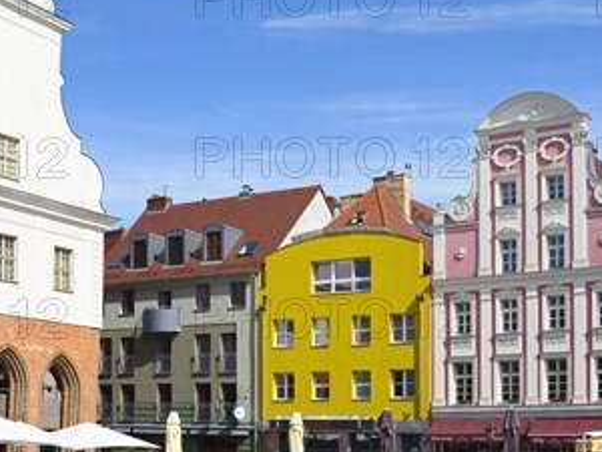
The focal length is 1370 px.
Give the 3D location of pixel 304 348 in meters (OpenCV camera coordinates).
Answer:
(0.12, 4.69, 52.62)

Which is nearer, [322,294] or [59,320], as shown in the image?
[59,320]

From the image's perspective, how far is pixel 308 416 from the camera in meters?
51.9

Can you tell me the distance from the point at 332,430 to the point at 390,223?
8.22 meters

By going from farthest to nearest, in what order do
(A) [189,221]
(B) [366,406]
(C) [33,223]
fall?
(A) [189,221] → (B) [366,406] → (C) [33,223]

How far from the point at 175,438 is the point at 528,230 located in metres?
14.8

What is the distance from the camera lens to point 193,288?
185ft

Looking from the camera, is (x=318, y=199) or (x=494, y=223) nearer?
(x=494, y=223)

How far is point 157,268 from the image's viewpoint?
58.4m

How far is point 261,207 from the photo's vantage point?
58.7m

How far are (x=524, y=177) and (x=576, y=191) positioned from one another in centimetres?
208

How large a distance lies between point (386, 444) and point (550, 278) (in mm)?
11570

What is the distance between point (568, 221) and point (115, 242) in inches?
966

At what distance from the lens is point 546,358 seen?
151ft

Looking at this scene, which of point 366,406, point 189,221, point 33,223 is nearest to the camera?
point 33,223

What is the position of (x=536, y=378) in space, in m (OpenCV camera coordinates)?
(8.01, 5.19, 46.19)

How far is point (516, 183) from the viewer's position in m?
47.5

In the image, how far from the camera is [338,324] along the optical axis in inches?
2040

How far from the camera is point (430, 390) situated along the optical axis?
4886cm

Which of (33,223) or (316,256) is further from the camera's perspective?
(316,256)

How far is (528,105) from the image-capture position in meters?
47.1

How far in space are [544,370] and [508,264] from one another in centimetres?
395

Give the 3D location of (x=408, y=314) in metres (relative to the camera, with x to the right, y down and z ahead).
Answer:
(3.95, 3.25, 50.29)
